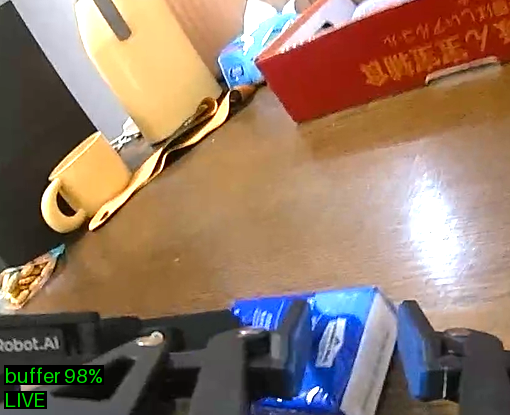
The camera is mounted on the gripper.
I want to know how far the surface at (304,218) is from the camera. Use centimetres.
Looks like 29 cm.
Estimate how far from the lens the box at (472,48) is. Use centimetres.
Looks like 29 cm.
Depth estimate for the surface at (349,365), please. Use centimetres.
Approximately 13 cm.
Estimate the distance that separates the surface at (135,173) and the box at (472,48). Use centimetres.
Estimated: 45 cm.
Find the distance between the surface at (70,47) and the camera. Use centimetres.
Roughly 370 cm from the viewpoint.
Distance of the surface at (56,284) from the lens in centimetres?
It's 48 cm away.
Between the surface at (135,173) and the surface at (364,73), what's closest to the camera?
Should be the surface at (364,73).
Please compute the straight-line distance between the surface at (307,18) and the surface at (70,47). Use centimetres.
About 384 cm.
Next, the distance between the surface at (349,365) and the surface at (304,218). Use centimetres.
Estimated: 16 cm.
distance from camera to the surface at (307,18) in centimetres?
Approximately 45 cm.
